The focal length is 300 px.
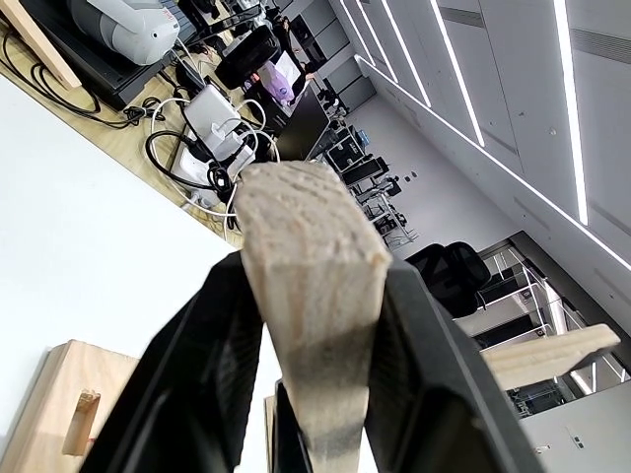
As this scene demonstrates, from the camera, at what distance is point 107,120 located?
1.386 ft

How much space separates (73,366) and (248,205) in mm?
222

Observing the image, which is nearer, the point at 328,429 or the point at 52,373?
the point at 328,429

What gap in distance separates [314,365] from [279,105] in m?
1.15

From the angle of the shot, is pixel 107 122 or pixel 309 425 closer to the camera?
pixel 309 425

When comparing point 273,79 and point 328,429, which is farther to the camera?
point 273,79

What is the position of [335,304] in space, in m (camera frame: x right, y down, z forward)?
(0.004, 0.012, 0.059)

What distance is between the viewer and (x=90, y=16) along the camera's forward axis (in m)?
0.40

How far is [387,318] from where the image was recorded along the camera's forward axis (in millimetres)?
60

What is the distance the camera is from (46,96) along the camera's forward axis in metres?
0.35

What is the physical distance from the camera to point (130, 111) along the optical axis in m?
0.47

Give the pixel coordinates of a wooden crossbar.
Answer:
(311, 256)

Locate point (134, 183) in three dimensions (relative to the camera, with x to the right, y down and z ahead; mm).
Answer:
(-235, -79, 394)

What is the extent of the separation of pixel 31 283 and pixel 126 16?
0.38 m

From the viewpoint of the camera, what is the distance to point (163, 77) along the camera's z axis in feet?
2.08

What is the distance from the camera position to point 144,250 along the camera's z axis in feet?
1.13

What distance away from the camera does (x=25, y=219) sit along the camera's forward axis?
0.26 metres

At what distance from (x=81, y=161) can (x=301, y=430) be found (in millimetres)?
394
